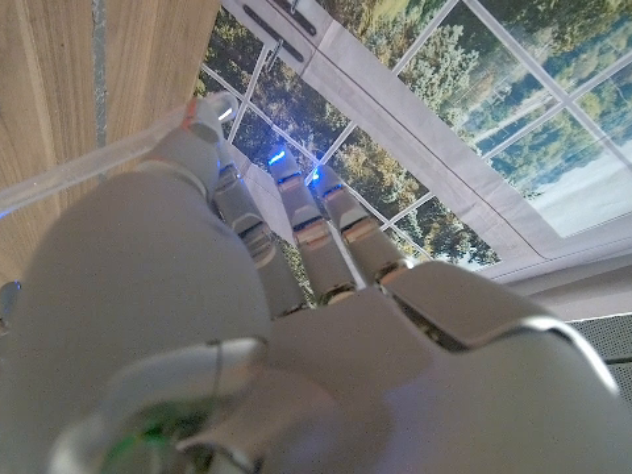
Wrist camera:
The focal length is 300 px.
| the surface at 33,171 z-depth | 326 millimeters |
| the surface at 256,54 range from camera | 527 millimeters |
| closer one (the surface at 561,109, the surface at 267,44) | The surface at 561,109 |
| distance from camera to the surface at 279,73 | 536 millimeters |
